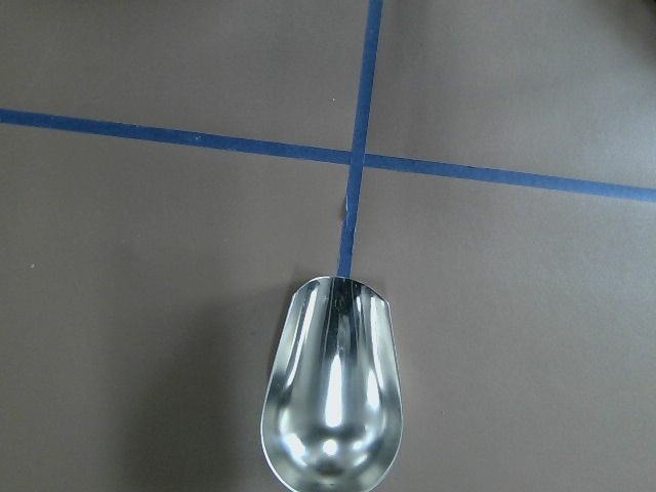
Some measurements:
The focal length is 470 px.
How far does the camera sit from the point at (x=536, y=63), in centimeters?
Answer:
35.8 centimeters
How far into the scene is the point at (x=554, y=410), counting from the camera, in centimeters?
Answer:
36.8 centimeters
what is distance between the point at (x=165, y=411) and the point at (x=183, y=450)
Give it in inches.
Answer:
1.3 inches
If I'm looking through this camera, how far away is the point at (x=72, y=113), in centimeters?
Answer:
33.6 centimeters
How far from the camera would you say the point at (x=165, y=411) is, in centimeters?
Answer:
34.8 centimeters
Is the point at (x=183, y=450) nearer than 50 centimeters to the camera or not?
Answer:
yep
